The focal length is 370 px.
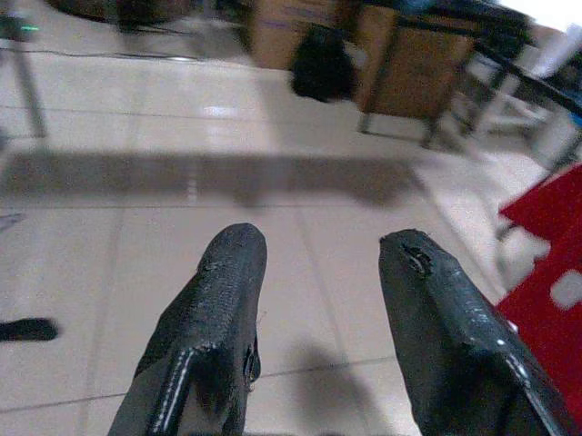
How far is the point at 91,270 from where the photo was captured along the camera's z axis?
0.89 m

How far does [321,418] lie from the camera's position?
0.78 meters

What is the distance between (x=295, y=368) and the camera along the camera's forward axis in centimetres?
83.4

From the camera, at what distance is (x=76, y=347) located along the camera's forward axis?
76.5 cm

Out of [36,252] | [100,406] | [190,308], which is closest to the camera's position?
[190,308]

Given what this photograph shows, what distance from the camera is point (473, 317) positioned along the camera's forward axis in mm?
62

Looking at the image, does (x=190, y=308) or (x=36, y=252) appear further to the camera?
(x=36, y=252)

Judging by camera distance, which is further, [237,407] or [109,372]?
[109,372]

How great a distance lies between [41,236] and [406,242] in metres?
1.08

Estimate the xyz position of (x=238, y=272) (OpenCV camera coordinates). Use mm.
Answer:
(-11, 10, 73)

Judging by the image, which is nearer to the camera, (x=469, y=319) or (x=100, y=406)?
(x=469, y=319)

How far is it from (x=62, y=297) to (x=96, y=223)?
0.23 m

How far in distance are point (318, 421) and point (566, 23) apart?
0.92 m

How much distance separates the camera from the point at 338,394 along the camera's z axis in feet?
2.68

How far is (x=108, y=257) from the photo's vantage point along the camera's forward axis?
927 mm

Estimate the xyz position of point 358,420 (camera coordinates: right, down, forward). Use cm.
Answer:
(13.5, 42.5, 78.8)

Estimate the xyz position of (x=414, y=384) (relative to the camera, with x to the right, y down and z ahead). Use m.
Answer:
(0.022, 0.031, 0.069)

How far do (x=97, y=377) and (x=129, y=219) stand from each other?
43.5 centimetres

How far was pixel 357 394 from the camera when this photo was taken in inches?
32.43

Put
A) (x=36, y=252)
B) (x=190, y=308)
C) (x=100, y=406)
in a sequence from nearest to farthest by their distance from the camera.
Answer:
(x=190, y=308) < (x=100, y=406) < (x=36, y=252)

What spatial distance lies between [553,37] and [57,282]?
45.92 inches

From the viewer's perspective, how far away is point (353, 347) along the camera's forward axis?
2.941 feet

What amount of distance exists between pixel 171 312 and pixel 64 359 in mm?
856
